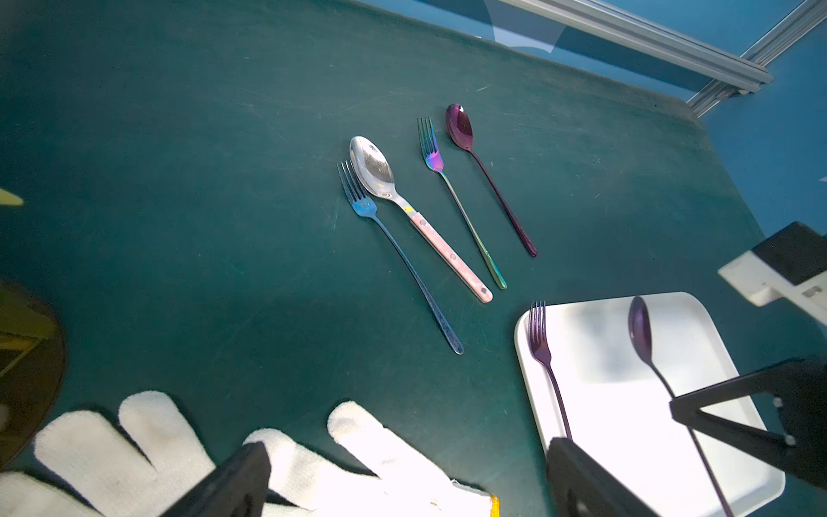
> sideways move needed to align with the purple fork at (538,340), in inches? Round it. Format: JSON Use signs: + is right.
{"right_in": 5}
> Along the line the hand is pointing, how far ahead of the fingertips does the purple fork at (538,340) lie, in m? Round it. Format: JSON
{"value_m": 0.17}
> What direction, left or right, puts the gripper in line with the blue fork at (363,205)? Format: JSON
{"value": "left"}
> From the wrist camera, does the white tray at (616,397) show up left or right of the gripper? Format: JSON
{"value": "right"}
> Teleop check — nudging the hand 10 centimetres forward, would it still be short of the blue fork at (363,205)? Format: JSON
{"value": true}
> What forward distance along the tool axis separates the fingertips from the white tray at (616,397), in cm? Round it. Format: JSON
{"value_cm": 15}
